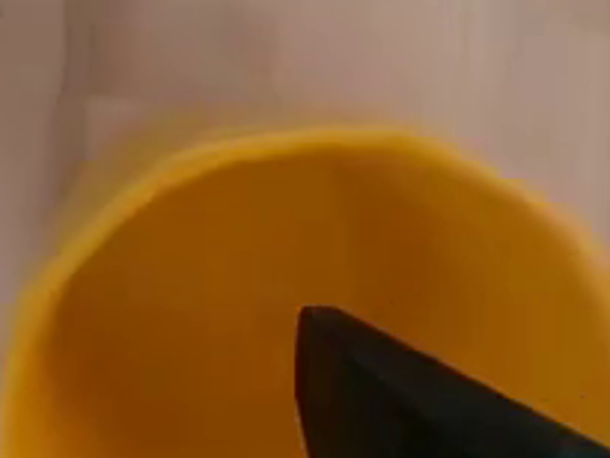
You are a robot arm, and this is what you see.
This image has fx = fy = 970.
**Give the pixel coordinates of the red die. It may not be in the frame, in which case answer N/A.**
N/A

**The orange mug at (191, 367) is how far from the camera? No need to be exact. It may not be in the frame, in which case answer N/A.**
It's 23 centimetres away.

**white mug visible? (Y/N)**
N

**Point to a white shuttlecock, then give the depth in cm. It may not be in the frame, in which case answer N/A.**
N/A

